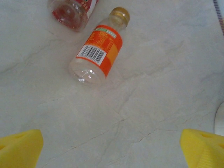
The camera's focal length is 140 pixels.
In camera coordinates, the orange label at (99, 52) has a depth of 19.6 centimeters.
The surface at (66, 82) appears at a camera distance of 22.8 centimeters.
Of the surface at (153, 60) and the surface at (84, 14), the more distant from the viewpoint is the surface at (153, 60).
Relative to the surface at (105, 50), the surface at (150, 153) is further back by 6.6 centimeters.
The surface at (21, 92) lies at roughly 19.7 centimeters from the camera.
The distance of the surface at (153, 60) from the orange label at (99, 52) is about 17.2 centimeters.
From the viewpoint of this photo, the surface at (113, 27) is 23.1 centimeters away.
